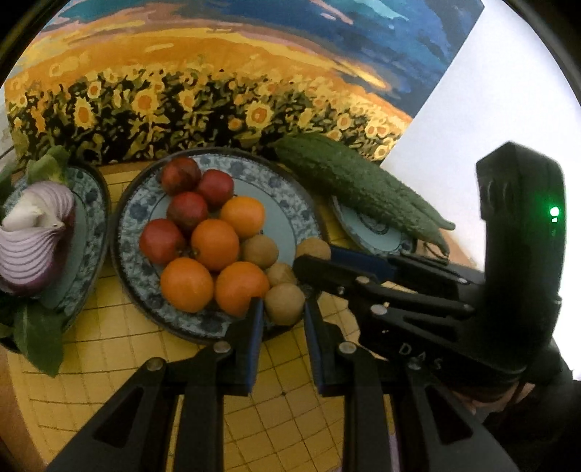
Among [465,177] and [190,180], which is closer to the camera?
[190,180]

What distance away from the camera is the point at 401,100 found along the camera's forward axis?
209 mm

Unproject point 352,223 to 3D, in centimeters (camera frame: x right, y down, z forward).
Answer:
(8.0, -2.7, 24.0)

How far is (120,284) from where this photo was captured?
12.9 centimetres

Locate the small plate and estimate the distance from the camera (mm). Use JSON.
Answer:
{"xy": [367, 238], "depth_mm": 239}

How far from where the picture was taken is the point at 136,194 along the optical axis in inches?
5.79

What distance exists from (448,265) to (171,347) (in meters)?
0.211

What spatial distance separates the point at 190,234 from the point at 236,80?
0.140m

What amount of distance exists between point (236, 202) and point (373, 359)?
13.2 cm

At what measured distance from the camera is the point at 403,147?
306mm

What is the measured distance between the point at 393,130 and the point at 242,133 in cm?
21.2

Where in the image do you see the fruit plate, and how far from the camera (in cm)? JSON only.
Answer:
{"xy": [290, 203], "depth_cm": 21.0}

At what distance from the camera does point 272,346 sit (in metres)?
0.153

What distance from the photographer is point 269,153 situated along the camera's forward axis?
0.784 ft

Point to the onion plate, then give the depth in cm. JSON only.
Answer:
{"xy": [94, 203], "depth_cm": 13.3}

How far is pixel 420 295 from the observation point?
3.63 inches

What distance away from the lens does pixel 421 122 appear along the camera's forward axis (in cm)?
26.0

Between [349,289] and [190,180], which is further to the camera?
[190,180]

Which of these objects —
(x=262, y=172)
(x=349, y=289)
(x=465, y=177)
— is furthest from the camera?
(x=465, y=177)

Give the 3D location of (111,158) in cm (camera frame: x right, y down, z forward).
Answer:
(-17.0, -9.0, 16.2)
